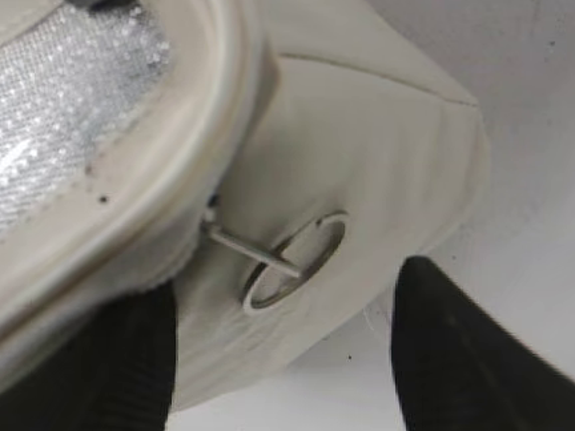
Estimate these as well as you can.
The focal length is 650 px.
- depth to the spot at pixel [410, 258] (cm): 12
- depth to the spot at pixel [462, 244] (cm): 24
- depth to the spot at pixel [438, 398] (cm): 9
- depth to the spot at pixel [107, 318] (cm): 10
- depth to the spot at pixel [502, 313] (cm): 23
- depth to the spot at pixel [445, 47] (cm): 25
